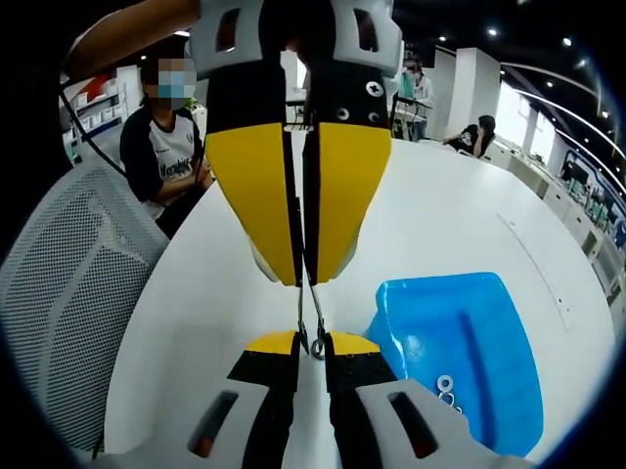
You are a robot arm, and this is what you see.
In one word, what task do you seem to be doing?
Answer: Picking
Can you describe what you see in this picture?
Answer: A gripper with yellow-and-black fingers is above a white table with a blue bin on it, in a bright office-like room with several people around.
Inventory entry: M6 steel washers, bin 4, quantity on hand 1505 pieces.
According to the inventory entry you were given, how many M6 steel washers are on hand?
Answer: There are 1505 pieces on hand.
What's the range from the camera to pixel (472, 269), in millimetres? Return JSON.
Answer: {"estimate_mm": 200}
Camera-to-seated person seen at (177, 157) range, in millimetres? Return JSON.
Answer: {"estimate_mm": 607}
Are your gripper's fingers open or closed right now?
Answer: Nearly closed
